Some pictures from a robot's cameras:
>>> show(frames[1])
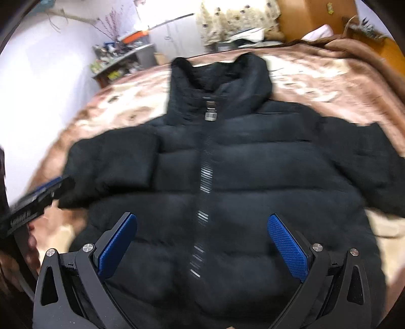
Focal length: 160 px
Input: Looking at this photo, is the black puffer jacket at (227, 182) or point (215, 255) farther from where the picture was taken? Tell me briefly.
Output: The black puffer jacket at (227, 182) lies farther out.
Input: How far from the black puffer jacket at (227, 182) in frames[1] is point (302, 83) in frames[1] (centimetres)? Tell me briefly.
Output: About 45.6 centimetres apart.
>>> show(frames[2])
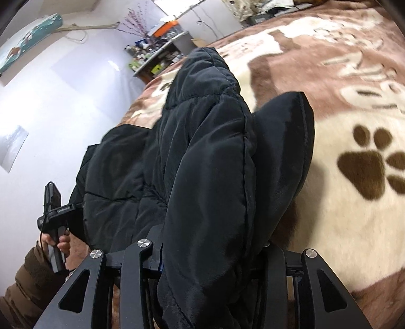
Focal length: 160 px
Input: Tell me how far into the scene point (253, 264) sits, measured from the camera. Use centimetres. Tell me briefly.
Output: Maybe 6.8 centimetres.
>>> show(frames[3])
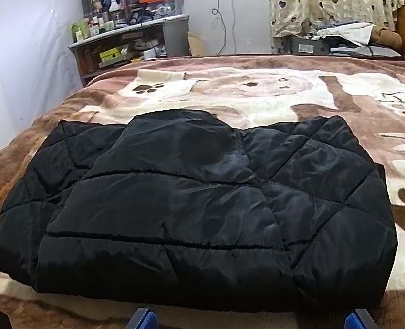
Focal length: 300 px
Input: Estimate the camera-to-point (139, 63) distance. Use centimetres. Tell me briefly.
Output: About 143.2 centimetres from the camera.
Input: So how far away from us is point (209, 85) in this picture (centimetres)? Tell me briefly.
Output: It's roughly 101.4 centimetres from the lens.
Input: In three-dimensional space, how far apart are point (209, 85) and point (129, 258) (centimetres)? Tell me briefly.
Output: Straight line: 81.9 centimetres.
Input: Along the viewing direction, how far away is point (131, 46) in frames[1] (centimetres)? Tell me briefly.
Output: Looks like 123.6 centimetres.
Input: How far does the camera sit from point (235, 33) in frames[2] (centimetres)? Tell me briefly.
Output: 78.3 centimetres from the camera.
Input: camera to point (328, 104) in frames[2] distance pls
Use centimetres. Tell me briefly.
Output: Estimated at 18.4 centimetres.
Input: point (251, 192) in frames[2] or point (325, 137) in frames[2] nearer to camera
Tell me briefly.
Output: It's point (251, 192) in frames[2].
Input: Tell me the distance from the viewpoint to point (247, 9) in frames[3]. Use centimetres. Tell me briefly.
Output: Roughly 198.0 centimetres from the viewpoint.
